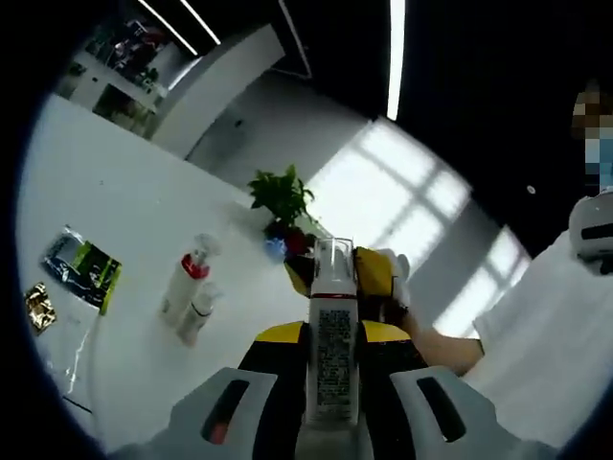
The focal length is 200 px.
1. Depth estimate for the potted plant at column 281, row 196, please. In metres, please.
About 0.98 meters.
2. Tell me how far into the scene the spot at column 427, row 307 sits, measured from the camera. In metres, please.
About 2.08 meters.
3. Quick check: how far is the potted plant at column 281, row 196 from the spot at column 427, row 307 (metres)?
About 2.08 meters.
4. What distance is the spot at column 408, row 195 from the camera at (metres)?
About 2.27 meters.
